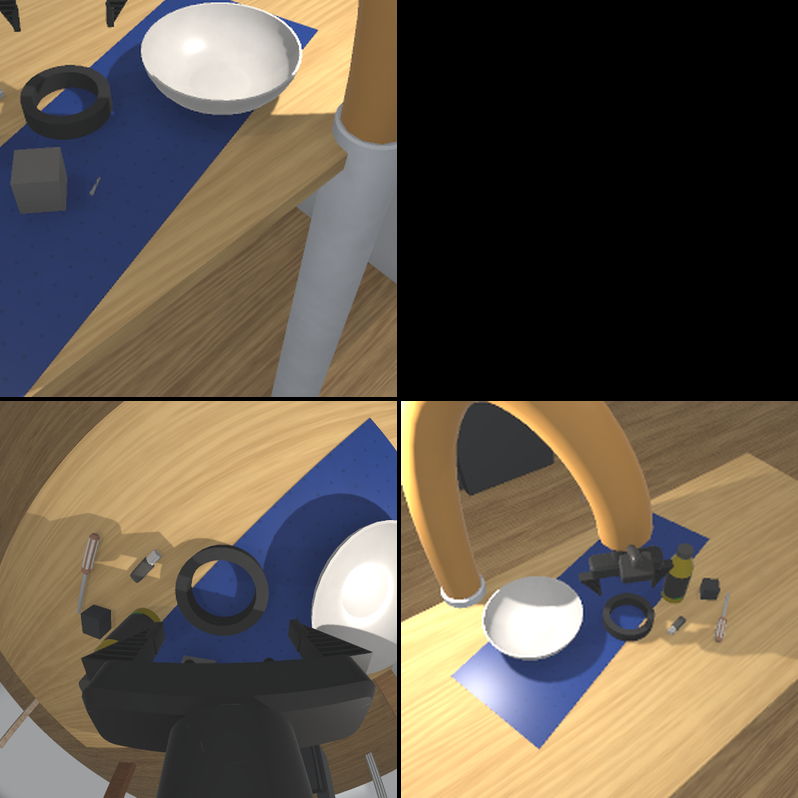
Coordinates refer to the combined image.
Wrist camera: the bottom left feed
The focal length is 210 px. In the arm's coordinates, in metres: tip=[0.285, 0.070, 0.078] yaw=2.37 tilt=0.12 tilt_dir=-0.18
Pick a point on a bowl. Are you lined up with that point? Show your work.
Bowl: pixel (379, 590)
Where the gripper would land: (233, 583)
Error right in the image ~ 0.193 m
Error up in the image ~ -0.003 m
Image right, in the arm's axes = (cos(yaw), sin(yaw)) = (cos(2.37), sin(2.37)) = (-0.717, 0.697)
Image up, in the arm's axes = (-sin(yaw), cos(yaw)) = (-0.697, -0.717)
Move = error right * image right + error up * image up = 0.193 * (-0.717, 0.697) + (-0.003) * (-0.697, -0.717) = (-0.136, 0.137) m
Target = tip + move = (0.285, 0.070) + (-0.136, 0.137) = (0.149, 0.207) m
Distance to move = sqrt((-0.136)**2 + 0.137**2) = 0.193 m
Lined up (within 0.02 m)? 0.193 >= 0.02, so no
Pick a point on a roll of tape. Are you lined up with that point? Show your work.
Roll of tape: pixel (209, 618)
Where the gripper would land: (233, 583)
Error right in the image ~ -0.029 m
Error up in the image ~ -0.041 m
Image right, in the arm's axes = (cos(yaw), sin(yaw)) = (cos(2.37), sin(2.37)) = (-0.717, 0.697)
Image up, in the arm's axes = (-sin(yaw), cos(yaw)) = (-0.697, -0.717)
Move = error right * image right + error up * image up = -0.029 * (-0.717, 0.697) + (-0.041) * (-0.697, -0.717) = (0.049, 0.009) m
Target = tip + move = (0.285, 0.070) + (0.049, 0.009) = (0.334, 0.079) m
Distance to move = sqrt(0.049**2 + 0.009**2) = 0.050 m
Lined up (within 0.02 m)? 0.050 >= 0.02, so no
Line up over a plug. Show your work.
Plug: pixel (145, 566)
Where the gripper would land: (233, 583)
Error right in the image ~ -0.104 m
Error up in the image ~ 0.023 m
Image right, in the arm's axes = (cos(yaw), sin(yaw)) = (cos(2.37), sin(2.37)) = (-0.717, 0.697)
Image up, in the arm's axes = (-sin(yaw), cos(yaw)) = (-0.697, -0.717)
Move = error right * image right + error up * image up = -0.104 * (-0.717, 0.697) + 0.023 * (-0.697, -0.717) = (0.059, -0.089) m
Target = tip + move = (0.285, 0.070) + (0.059, -0.089) = (0.344, -0.019) m
Distance to move = sqrt(0.059**2 + (-0.089)**2) = 0.107 m
Lined up already (within 0.02 m)? 0.107 >= 0.02, so no
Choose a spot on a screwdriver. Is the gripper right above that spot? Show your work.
Screwdriver: pixel (87, 563)
Where the gripper would land: (233, 583)
Error right in the image ~ -0.191 m
Error up in the image ~ 0.032 m
Image right, in the arm's axes = (cos(yaw), sin(yaw)) = (cos(2.37), sin(2.37)) = (-0.717, 0.697)
Image up, in the arm's axes = (-sin(yaw), cos(yaw)) = (-0.697, -0.717)
Move = error right * image right + error up * image up = -0.191 * (-0.717, 0.697) + 0.032 * (-0.697, -0.717) = (0.115, -0.156) m
Target = tip + move = (0.285, 0.070) + (0.115, -0.156) = (0.400, -0.086) m
Distance to move = sqrt(0.115**2 + (-0.156)**2) = 0.194 m
Lined up (within 0.02 m)? 0.194 >= 0.02, so no
